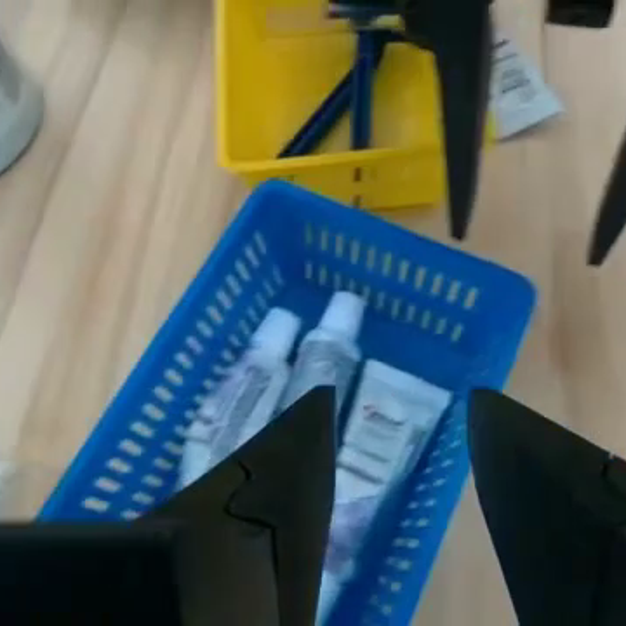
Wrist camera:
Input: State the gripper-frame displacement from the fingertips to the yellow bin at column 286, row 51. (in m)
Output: Left 0.050 metres, up 0.090 metres, forward 0.259 metres.
